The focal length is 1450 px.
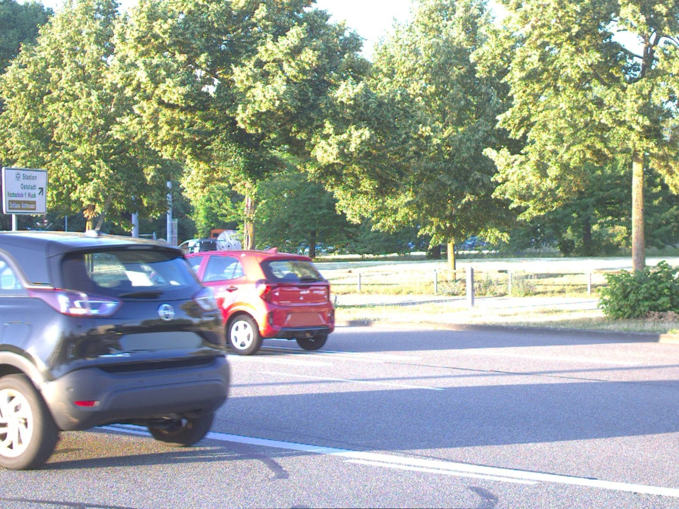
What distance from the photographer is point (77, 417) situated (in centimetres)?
945

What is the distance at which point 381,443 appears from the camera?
11.2 meters

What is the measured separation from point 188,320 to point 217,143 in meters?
25.0

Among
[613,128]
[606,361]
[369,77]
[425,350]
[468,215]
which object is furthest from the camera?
[468,215]

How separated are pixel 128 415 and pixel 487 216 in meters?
32.1

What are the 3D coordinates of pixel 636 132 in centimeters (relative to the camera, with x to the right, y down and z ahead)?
(523, -214, 2553)

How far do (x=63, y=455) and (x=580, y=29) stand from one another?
17428 mm

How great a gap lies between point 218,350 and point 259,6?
23809 millimetres

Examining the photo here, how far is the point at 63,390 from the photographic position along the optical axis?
9.39m

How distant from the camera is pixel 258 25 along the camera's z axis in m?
32.6

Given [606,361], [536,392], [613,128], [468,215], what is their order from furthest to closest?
[468,215] → [613,128] → [606,361] → [536,392]

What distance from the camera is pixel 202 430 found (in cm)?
1037

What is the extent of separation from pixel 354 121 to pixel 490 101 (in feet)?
34.4

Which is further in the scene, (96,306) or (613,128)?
(613,128)

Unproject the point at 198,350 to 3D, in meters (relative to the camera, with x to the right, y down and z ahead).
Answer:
(-0.91, 0.62, 9.42)

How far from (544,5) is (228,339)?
1677 centimetres

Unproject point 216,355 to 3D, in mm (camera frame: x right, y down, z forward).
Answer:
(-809, 660, 9552)

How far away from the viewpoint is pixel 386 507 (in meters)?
8.51

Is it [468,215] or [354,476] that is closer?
[354,476]

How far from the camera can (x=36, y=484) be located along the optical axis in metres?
9.16

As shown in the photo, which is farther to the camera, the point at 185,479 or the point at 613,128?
the point at 613,128

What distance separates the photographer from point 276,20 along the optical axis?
3251 centimetres

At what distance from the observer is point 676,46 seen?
82.5ft
